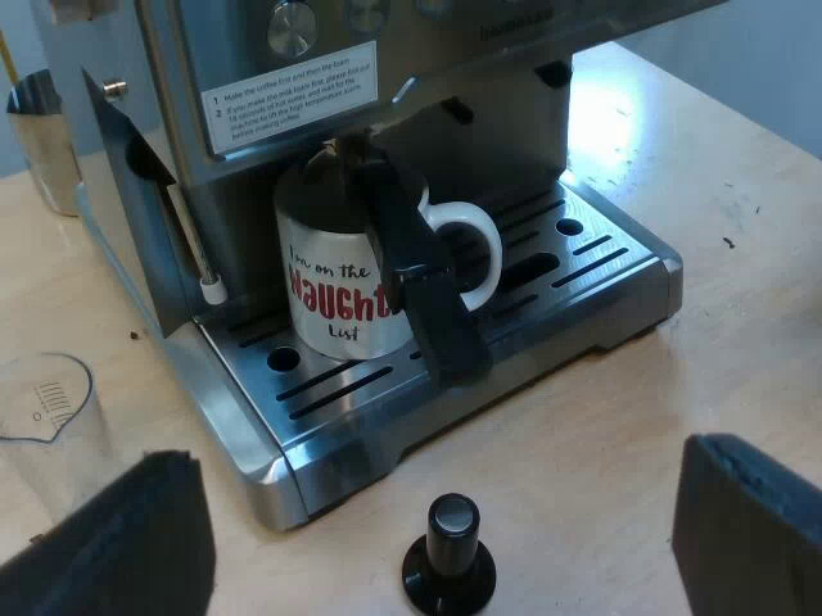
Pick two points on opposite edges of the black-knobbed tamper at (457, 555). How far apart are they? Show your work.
Physical span: about 4.5 cm
Edge pixels: (406, 555), (489, 555)
Apparent span = 489 - 406 = 83 px
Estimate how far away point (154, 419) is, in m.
0.484
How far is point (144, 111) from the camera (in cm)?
28.6
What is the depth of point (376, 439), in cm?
42.6
